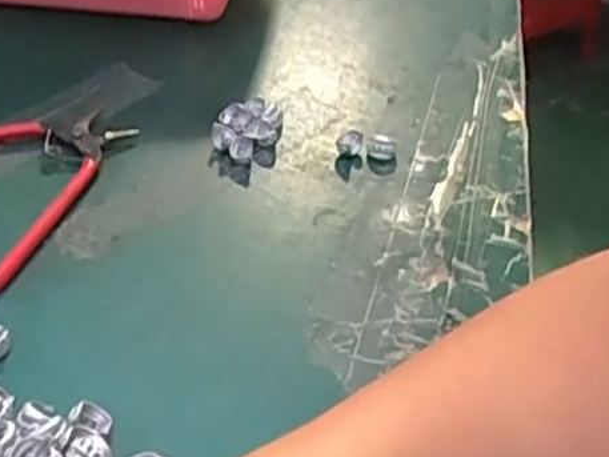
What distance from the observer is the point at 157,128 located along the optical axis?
49.2 centimetres

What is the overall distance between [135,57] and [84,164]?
0.131 metres

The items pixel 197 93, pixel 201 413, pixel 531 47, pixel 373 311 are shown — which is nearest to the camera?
pixel 201 413

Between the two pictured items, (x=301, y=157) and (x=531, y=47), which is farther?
(x=531, y=47)

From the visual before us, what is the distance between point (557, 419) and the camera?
0.277 m

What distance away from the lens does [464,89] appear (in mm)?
544

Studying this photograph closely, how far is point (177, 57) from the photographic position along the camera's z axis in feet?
1.835

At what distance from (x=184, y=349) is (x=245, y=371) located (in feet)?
0.096

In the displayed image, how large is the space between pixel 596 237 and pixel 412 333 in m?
1.438

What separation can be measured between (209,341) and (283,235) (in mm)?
83

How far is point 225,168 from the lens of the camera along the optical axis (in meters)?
0.469

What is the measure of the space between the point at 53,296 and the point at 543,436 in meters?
0.231

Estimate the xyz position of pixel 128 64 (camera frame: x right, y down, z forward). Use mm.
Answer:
(-119, -111, 551)

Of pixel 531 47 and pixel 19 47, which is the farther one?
pixel 531 47

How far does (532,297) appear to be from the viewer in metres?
0.323

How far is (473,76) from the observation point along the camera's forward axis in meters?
0.559

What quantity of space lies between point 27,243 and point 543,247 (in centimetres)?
141.3

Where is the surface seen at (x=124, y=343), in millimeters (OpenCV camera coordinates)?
(-80, 51, 367)

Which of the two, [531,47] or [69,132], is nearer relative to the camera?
[69,132]

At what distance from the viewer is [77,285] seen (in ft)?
1.297

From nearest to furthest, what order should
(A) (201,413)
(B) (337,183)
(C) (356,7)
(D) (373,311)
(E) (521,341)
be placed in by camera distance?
(E) (521,341) → (A) (201,413) → (D) (373,311) → (B) (337,183) → (C) (356,7)

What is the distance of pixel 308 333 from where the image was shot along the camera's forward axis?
38.0cm

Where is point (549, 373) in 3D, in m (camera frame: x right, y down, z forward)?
(0.083, 0.049, 0.283)
